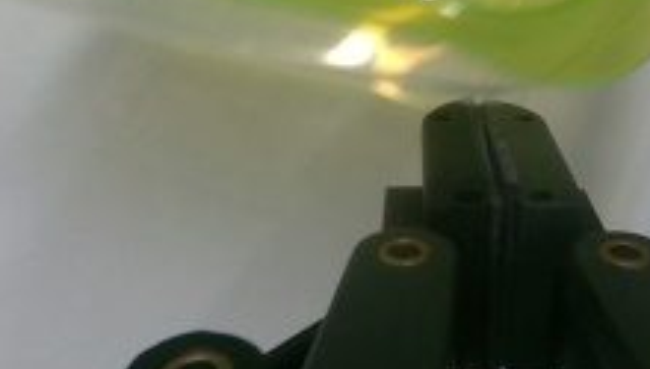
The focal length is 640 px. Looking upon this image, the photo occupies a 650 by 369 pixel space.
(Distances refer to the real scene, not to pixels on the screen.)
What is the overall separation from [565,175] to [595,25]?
0.066 m

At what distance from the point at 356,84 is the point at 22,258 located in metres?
0.071

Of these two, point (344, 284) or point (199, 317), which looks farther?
point (199, 317)

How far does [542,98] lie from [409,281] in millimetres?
71

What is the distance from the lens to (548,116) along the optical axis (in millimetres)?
124

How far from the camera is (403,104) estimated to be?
12.9cm

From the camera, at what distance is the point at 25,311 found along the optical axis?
4.91 inches

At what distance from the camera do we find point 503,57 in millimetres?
130

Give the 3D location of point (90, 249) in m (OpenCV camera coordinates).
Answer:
(-0.043, 0.012, 0.128)

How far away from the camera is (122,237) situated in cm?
12.8

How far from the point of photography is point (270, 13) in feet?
0.479

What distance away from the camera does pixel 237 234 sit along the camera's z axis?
0.127 metres

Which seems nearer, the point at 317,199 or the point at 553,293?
the point at 553,293

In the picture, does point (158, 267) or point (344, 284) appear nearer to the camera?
point (344, 284)

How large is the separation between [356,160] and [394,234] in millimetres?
44

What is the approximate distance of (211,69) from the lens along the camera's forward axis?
142 mm

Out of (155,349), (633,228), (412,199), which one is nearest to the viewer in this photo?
(155,349)

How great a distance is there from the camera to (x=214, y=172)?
5.18 inches

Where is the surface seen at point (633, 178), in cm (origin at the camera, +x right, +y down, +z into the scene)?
(6.3, -0.1, 12.3)

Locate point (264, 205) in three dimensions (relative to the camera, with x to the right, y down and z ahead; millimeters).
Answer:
(-11, 4, 129)

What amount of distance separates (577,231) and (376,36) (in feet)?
0.244

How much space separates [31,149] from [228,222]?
43mm

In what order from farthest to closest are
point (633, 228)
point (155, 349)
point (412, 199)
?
point (633, 228)
point (412, 199)
point (155, 349)
